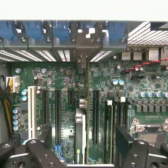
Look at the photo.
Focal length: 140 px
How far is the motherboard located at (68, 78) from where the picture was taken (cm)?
22.2 cm or so.
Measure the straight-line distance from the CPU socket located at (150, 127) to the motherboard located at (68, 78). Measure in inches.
Straight line: 6.3 in.
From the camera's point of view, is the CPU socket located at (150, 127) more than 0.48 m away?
No
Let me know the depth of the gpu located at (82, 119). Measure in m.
That's 0.159 m.
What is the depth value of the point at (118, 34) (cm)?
That's 10.6 cm.
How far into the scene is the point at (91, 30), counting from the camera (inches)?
4.5 in.
